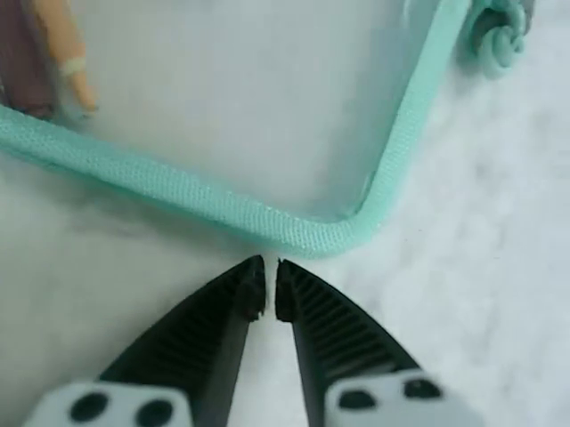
Identify the one closer to the camera: pixel (519, 358) or pixel (98, 273).
Answer: pixel (98, 273)
Identify the one closer to the camera: the pouch at (223, 209) or pixel (509, 305).
Answer: pouch at (223, 209)
Tell me the distance between the pouch at (223, 209) and pixel (69, 277). [mm] Just the number.
Answer: 60
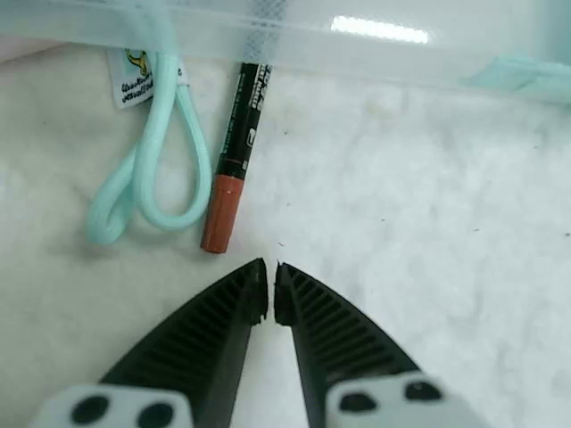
Identify the one closer to the camera: pixel (460, 352) or pixel (5, 342).
Answer: pixel (5, 342)
Identify the one closer to the camera: pixel (194, 344) or pixel (62, 156).
Answer: pixel (194, 344)
Tell me the distance between the red cap at (222, 214) and pixel (62, 156). [mm] Just the number.
Answer: 62
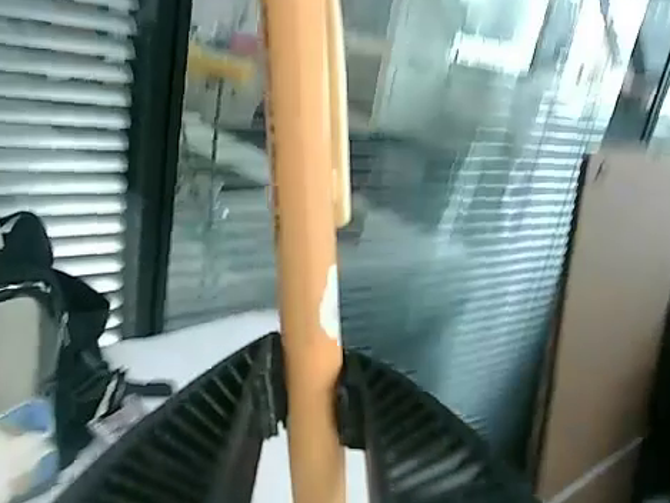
Identify the one closer to the camera: pixel (295, 335) or pixel (470, 256).
Answer: pixel (295, 335)
Identify the one closer to the camera: the pen at (305, 269) or pixel (535, 157).
Answer: pen at (305, 269)
Tell me the distance between pixel (535, 157) and the pen at (305, 269). [mm] Just the number.
Answer: 1167
